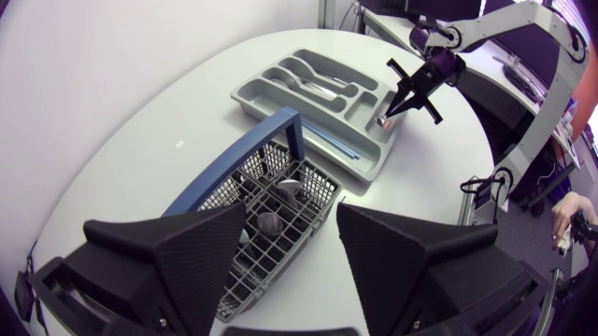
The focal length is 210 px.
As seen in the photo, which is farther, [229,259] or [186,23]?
[186,23]

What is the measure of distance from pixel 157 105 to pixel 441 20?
4.767 ft

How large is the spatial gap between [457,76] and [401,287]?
0.436 m

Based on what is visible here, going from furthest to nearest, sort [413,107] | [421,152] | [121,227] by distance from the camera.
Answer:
[421,152] → [413,107] → [121,227]

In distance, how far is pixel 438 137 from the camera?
0.442 meters

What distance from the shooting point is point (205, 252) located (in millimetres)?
62

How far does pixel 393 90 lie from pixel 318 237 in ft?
1.341

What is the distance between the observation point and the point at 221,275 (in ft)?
0.247

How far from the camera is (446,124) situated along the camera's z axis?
1.535ft

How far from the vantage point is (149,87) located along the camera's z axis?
1.811ft

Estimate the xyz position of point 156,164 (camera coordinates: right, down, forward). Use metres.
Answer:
(-0.311, 0.029, 0.422)

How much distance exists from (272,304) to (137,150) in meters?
0.478

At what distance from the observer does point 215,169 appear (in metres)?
0.155

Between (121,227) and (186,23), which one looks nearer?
(121,227)

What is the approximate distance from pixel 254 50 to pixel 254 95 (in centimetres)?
28.7

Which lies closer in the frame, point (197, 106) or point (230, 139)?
point (230, 139)

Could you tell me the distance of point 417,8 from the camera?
775 mm

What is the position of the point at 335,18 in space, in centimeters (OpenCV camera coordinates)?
(28.5, -84.1, 111.4)

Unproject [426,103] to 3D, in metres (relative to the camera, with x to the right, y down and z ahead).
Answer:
(0.267, -0.097, 0.346)

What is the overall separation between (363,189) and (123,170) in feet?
1.838

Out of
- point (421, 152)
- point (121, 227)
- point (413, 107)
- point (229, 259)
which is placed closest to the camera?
point (121, 227)

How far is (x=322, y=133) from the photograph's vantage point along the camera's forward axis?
1.468 feet

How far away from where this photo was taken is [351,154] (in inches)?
16.26
